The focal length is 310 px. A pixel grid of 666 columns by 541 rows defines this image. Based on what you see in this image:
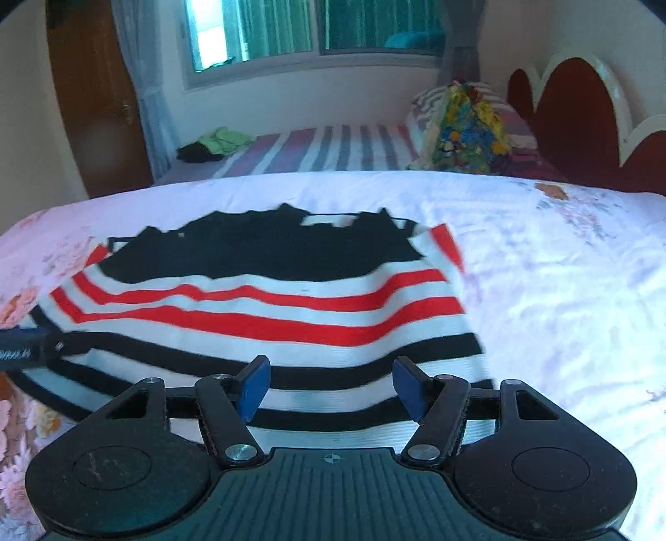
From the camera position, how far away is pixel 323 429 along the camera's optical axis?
0.17 m

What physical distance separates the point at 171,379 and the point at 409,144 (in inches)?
55.98

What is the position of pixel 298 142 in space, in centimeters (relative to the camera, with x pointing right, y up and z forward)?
(-14.4, 72.0, 145.0)

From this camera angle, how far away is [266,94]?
152.9 cm

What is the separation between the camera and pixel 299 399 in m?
0.18

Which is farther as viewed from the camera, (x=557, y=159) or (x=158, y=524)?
(x=557, y=159)

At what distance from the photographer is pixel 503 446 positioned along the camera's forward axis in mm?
52

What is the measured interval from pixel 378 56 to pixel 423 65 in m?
0.26

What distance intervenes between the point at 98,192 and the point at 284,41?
1799mm

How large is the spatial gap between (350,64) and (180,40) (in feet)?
3.52

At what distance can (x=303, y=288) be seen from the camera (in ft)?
0.84

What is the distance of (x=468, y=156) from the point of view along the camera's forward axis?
3.276 feet

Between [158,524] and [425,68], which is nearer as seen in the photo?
[158,524]

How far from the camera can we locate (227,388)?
0.09 meters

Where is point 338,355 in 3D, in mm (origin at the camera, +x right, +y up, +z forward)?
(8, -48, 206)

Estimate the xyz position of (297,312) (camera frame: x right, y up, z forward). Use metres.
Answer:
(-0.023, -0.021, 0.236)

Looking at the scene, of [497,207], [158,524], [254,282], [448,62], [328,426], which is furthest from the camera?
[448,62]

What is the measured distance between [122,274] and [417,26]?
1.95 m

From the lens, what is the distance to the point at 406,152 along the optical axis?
124.1 centimetres

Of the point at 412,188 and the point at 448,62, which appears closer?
the point at 412,188

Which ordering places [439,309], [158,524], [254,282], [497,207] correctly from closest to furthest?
1. [158,524]
2. [439,309]
3. [254,282]
4. [497,207]

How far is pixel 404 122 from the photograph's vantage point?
1.56 m

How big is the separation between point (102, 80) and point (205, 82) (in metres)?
0.83
